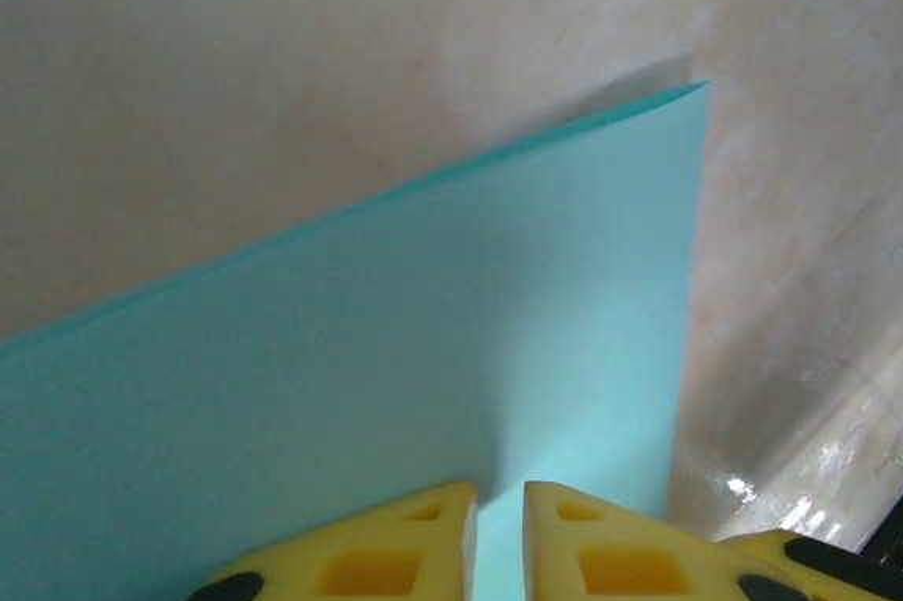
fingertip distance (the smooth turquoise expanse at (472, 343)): 0.029 meters.
